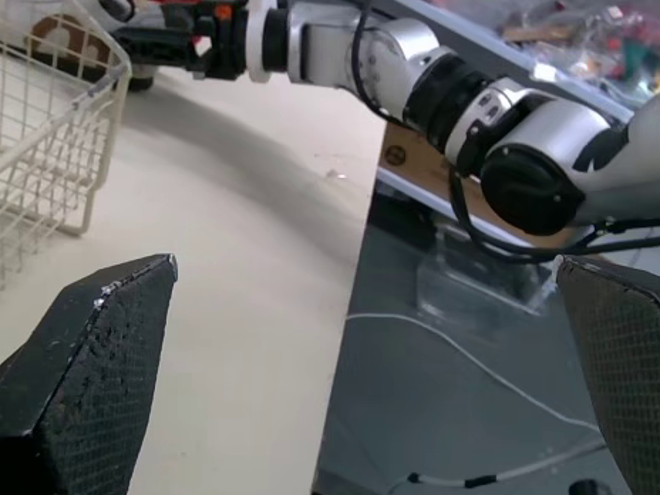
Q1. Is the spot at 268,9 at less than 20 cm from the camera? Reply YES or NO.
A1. NO

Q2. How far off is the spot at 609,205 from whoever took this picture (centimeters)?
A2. 33.5 cm, roughly.

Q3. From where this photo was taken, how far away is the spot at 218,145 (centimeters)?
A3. I'd say 44.9 cm.

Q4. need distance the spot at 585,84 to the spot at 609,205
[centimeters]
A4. 133.2 cm

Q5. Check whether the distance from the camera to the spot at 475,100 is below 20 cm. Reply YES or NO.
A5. NO

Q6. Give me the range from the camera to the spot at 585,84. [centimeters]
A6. Maybe 149.4 cm.

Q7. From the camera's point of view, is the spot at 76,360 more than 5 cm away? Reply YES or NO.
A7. YES

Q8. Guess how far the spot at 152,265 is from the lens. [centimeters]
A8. Depth: 9.0 cm.

